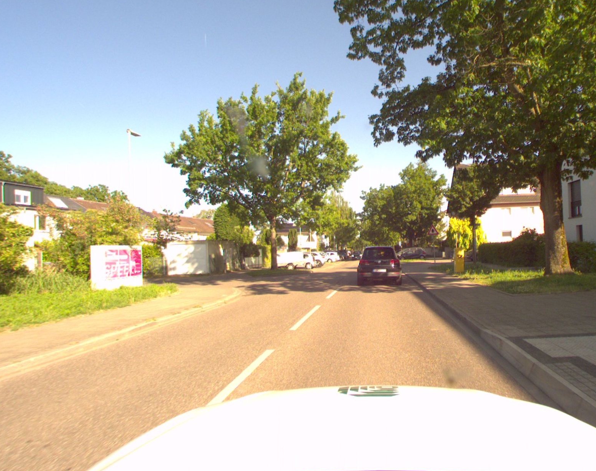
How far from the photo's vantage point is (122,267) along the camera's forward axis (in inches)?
602

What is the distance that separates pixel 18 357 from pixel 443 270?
19.2 m

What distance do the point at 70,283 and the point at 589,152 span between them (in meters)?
17.2

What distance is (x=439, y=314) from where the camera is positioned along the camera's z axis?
25.4 ft

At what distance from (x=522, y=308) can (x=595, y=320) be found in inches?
61.3

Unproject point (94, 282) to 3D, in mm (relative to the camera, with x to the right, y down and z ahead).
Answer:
(-6847, 1648, 14370)

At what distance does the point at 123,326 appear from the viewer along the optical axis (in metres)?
7.90

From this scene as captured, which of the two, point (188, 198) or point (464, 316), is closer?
point (464, 316)

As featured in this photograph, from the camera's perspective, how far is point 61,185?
65143 millimetres

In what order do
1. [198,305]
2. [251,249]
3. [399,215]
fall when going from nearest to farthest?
[198,305] < [251,249] < [399,215]

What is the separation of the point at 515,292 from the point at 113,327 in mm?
9509

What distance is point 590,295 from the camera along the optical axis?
771cm

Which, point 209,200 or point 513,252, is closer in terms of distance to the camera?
point 513,252

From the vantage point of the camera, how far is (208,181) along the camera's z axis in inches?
937

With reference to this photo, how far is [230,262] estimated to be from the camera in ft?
102

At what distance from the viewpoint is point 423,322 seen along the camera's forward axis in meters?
6.98

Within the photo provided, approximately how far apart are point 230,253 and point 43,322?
19845mm

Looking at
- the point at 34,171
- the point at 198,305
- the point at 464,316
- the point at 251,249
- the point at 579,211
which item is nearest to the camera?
the point at 464,316

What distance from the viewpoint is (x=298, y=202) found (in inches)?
1043

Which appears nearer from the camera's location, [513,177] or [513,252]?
[513,177]

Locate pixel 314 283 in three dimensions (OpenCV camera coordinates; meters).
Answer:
(0.85, 2.13, 16.66)

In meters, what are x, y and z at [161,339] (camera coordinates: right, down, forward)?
(-2.31, 1.82, 6.99)

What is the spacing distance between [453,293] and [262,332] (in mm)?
6223
